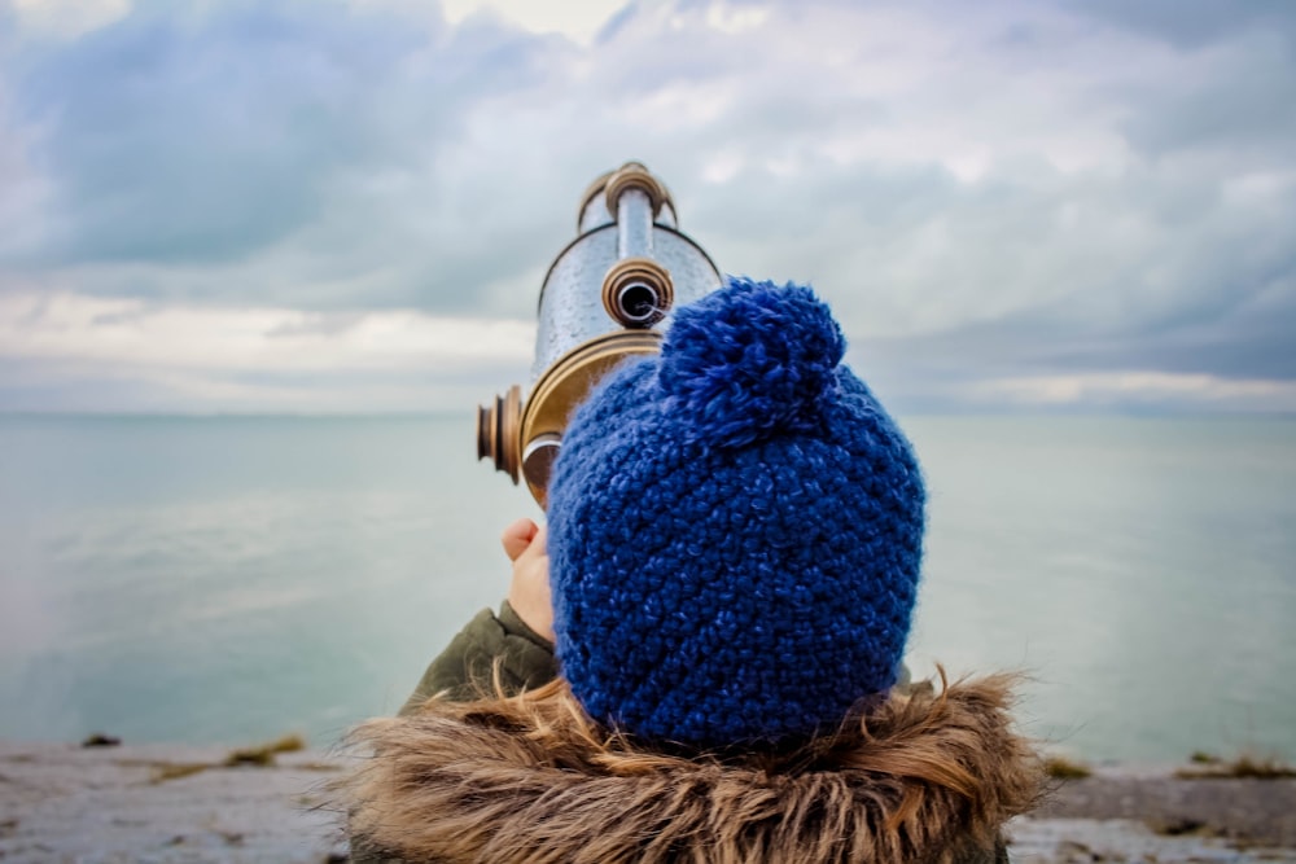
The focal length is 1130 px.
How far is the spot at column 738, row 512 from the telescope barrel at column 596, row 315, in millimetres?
456
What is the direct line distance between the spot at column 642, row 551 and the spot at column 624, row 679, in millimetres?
80
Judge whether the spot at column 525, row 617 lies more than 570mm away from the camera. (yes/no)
Yes
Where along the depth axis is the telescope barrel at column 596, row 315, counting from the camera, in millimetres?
1000
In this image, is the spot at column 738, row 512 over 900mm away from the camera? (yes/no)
No
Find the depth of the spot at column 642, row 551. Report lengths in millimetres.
591
